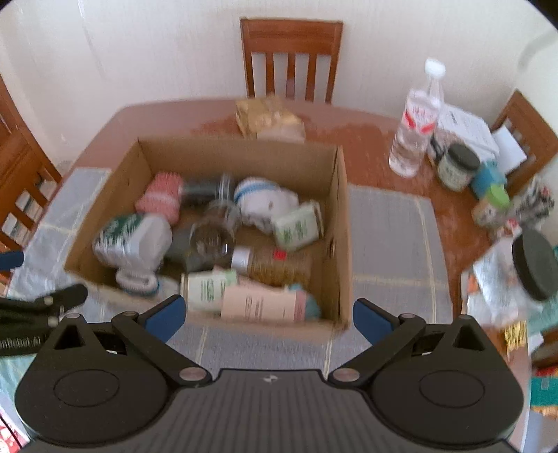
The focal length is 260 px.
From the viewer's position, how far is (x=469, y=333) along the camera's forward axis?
0.217 feet

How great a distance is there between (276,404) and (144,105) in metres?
0.753

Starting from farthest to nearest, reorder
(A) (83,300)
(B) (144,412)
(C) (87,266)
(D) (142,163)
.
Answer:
(D) (142,163) > (C) (87,266) > (A) (83,300) > (B) (144,412)

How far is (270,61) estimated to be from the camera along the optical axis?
845 mm

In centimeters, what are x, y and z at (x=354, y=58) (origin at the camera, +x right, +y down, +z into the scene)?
(34.4, -73.5, 82.3)

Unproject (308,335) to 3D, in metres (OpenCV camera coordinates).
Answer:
(0.035, 0.087, 0.222)

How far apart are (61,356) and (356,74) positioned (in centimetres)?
118.0

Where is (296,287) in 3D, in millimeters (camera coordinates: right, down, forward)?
(28, 52, 278)

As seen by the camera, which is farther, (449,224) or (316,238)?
(449,224)

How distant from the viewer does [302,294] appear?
0.235 m

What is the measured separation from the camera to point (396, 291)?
31.0 cm

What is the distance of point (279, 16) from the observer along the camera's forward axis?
71.5cm

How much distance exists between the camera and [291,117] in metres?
0.410

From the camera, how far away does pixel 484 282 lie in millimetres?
263

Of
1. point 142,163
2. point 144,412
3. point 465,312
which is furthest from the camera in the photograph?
point 142,163

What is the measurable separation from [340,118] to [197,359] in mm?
534

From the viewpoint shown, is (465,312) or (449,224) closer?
(465,312)

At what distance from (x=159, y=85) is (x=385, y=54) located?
3.374ft

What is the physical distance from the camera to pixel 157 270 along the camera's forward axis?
0.908 ft

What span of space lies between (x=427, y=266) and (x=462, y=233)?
0.396 feet

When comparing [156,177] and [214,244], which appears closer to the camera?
[214,244]

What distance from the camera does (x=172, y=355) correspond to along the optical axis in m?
0.063

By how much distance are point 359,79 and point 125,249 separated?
1.093m
